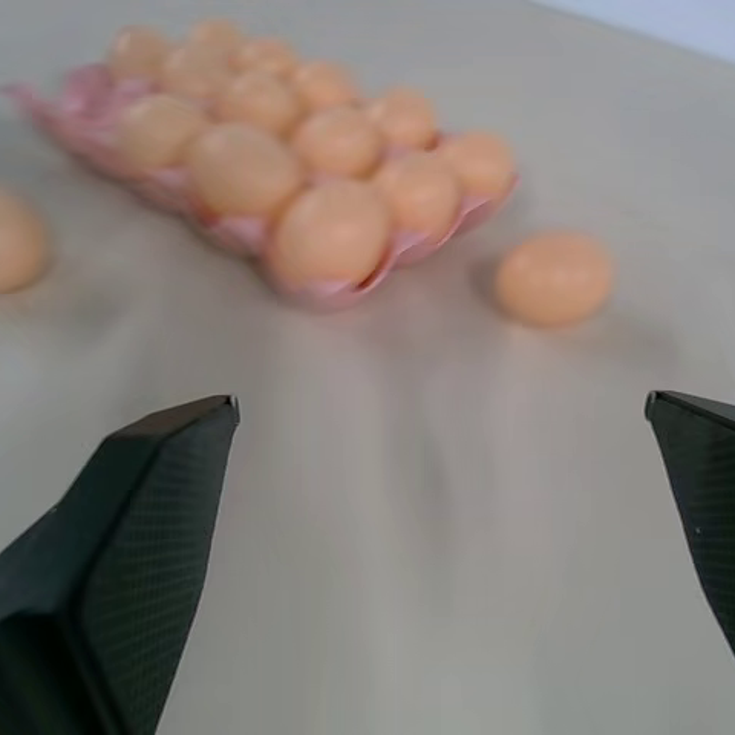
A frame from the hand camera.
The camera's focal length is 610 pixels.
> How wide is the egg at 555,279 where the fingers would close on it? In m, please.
0.044 m
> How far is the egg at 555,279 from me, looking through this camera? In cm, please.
21.9 cm
